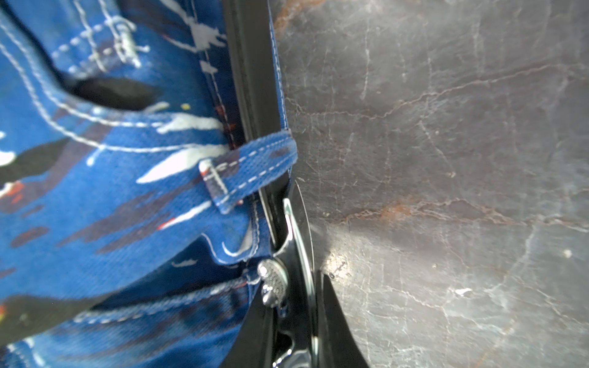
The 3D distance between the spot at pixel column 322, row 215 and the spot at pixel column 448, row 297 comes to 3.3 inches.
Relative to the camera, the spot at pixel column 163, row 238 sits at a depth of 2.3 inches.
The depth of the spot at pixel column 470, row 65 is 3.7 inches.
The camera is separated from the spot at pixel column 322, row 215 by 4.9 inches.
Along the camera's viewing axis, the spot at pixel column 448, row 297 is 4.6 inches out.
